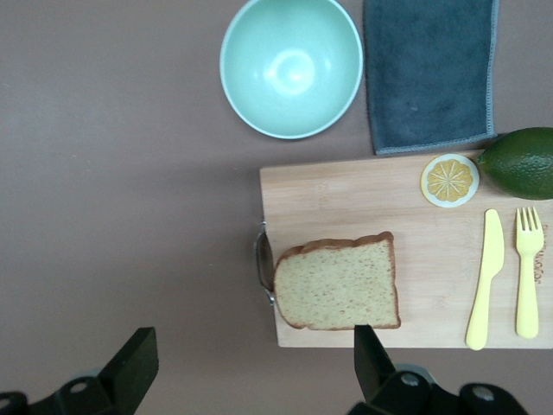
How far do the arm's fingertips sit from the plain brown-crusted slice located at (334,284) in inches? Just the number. 9.5
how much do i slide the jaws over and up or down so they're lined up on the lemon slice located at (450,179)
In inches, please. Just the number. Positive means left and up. (-7.7, 2.7)
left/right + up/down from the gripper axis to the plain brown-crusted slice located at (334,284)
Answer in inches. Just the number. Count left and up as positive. (-3.1, -2.2)
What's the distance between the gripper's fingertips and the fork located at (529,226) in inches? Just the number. 13.4
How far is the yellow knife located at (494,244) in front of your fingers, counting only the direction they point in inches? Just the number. 7.9
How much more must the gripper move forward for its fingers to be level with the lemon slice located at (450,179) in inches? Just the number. 7.8
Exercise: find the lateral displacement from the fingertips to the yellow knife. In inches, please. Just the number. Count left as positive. -9.9
